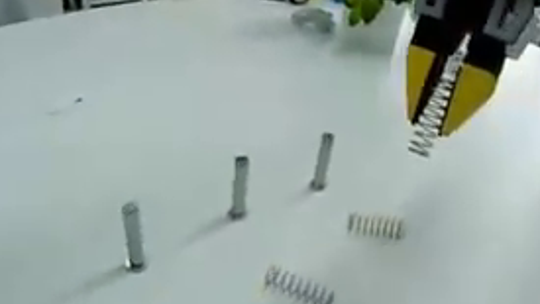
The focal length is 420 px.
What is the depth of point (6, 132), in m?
0.451
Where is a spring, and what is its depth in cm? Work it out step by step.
Location: (313, 295)
Edge pixels: (266, 272), (330, 303)
Size in the image = sqrt((330 - 266)^2 + (303 - 272)^2) = 71 px
Actual size ≈ 5.4 cm
Distance = focal length * actual size / size in the image = 420 * 5.4 / 71 = 31.9 cm
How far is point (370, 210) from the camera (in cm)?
39.2
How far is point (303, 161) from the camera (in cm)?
45.6
